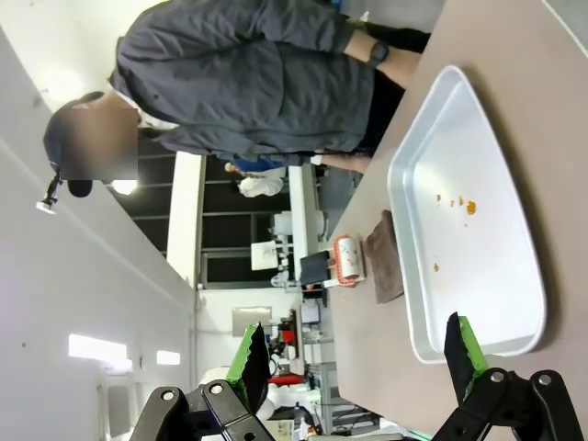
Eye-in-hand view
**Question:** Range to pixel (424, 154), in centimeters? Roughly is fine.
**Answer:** About 51 centimeters.

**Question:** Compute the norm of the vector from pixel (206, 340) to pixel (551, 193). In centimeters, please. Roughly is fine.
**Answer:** About 630 centimeters.

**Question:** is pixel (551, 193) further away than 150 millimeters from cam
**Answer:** Yes.

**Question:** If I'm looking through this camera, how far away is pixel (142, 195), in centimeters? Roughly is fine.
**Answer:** About 641 centimeters.

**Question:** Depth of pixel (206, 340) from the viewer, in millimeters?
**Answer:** About 5915 millimeters.

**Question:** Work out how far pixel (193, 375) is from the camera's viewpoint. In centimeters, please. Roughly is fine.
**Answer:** About 542 centimeters.

